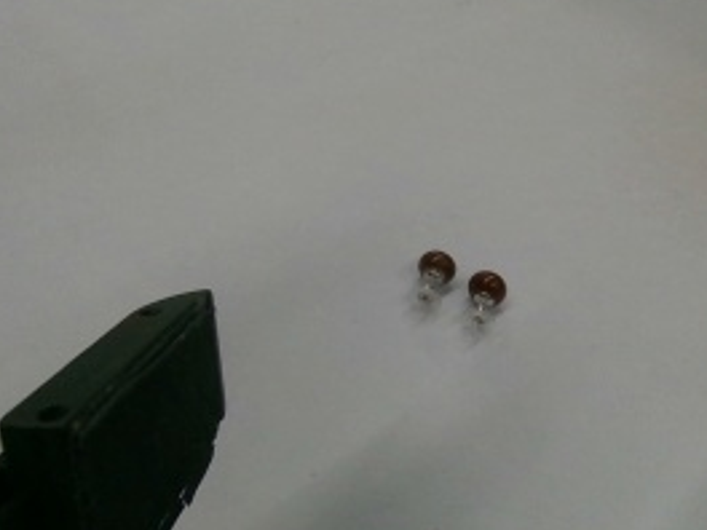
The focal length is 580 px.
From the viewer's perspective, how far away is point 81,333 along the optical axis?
171mm

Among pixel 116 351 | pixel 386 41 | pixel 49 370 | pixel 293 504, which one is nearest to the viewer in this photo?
pixel 116 351

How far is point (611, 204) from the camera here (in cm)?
20.0

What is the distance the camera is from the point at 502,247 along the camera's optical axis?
0.615ft

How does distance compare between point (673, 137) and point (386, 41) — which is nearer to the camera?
point (673, 137)

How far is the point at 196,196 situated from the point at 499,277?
0.354 ft

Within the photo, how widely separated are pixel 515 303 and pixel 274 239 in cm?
8.0

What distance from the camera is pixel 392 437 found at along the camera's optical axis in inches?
5.73

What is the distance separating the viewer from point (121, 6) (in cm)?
30.6

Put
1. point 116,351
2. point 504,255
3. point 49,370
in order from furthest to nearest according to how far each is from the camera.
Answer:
1. point 504,255
2. point 49,370
3. point 116,351

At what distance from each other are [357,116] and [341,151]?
2.4 cm

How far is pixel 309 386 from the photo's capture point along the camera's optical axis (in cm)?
15.6

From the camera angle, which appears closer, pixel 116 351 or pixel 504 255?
pixel 116 351

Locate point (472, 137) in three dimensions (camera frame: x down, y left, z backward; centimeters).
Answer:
(-5.0, -4.7, -22.7)

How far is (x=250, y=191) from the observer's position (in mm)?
210

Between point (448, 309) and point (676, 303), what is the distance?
0.071 metres

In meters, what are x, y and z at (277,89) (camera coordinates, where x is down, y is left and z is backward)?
(-0.074, 0.032, -0.253)

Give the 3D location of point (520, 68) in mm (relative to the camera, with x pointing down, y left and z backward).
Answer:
(-90, -77, -262)

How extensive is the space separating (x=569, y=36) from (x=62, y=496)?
0.961ft

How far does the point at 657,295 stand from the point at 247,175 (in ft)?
0.477

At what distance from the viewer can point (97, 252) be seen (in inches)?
7.57

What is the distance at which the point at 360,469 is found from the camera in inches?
5.52

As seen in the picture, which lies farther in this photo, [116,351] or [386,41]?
[386,41]
